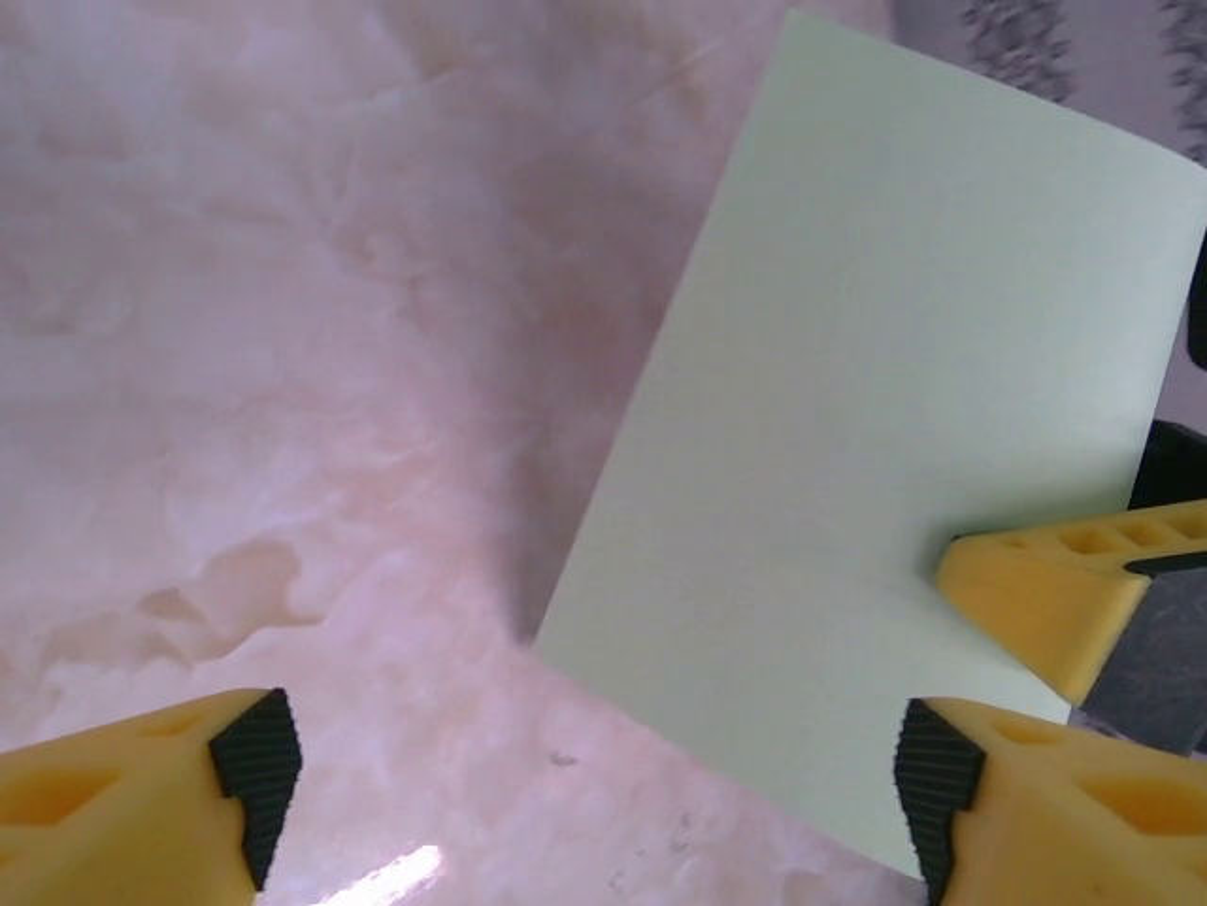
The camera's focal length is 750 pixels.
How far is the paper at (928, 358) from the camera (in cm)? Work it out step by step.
True span: about 19.0 cm
Endpoints: (756, 790), (1033, 98)
Span in pixels = sqrt((1033 - 756)^2 + (790 - 98)^2) = 745 px
Distance from the camera = focal length * true span / span in pixels = 750 * 19.0 / 745 = 19.1 cm
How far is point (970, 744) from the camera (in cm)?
7.7
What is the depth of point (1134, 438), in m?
0.178
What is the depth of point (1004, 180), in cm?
17.1
